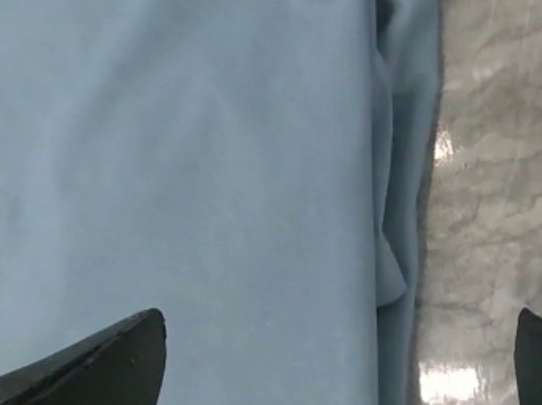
camera-to-cloth near (x=150, y=94) distance:
253 mm.
side offset from the jaws to the cloth near (x=150, y=94):
Left 81 mm.
